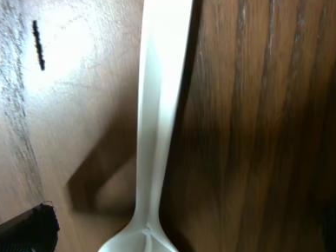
Please report the distance between the lens and the loose white spoon located at x=154, y=129.
1: 88 millimetres
2: 180 millimetres
1
Please report the distance between the lens and pixel x=118, y=221.
1: 108 millimetres
2: 196 millimetres
3: 59 millimetres
4: 32 millimetres
1
Please report the distance between the lens and pixel x=322, y=122.
1: 80 millimetres
2: 153 millimetres
1
Please report the distance between the lens and pixel x=319, y=151.
1: 84 millimetres
2: 45 millimetres
1
